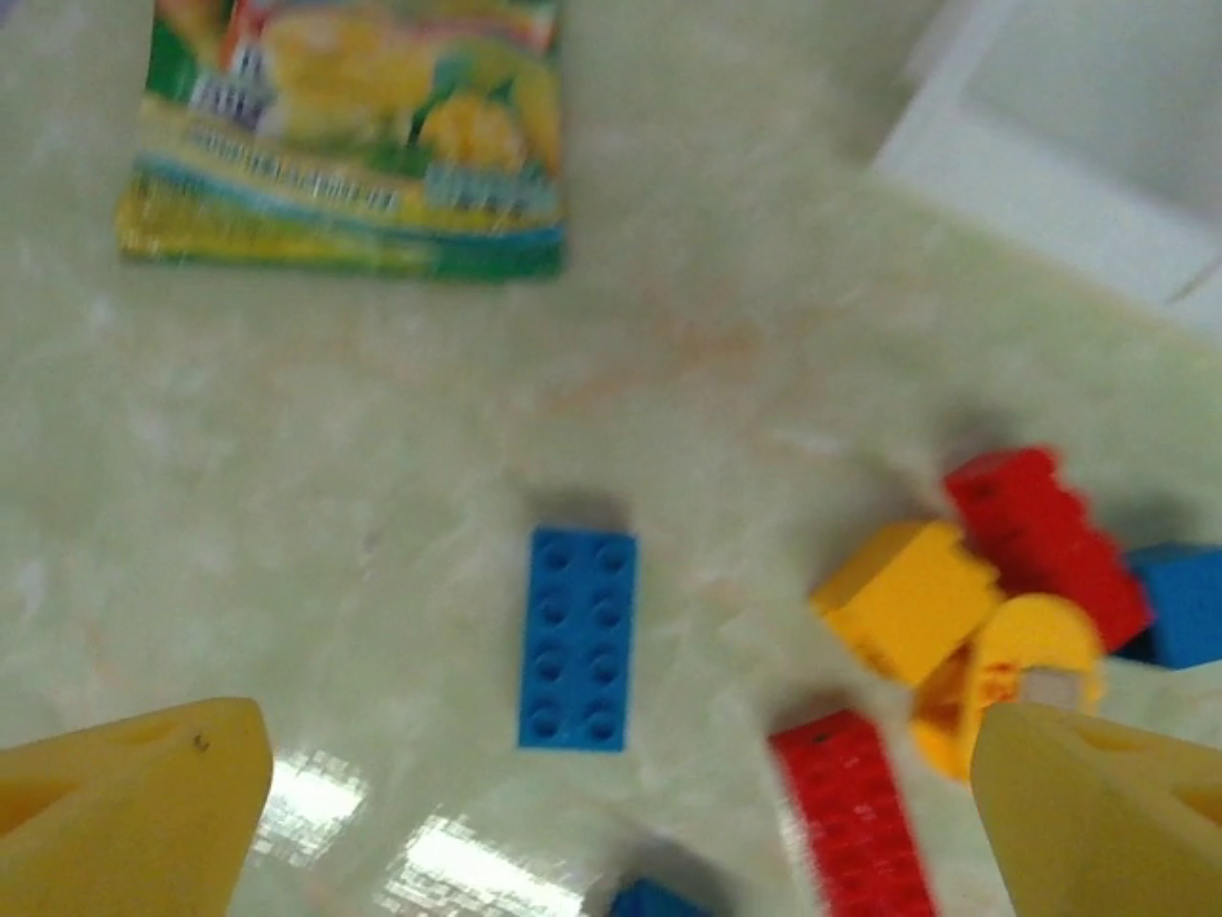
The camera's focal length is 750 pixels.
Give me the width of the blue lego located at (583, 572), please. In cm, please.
3.1 centimeters.

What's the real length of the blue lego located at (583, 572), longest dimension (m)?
0.065 meters.

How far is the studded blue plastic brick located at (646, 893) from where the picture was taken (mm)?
221 millimeters.

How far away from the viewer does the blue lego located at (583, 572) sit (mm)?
223 millimeters.

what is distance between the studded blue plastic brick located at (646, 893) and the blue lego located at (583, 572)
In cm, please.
9.7 centimeters.

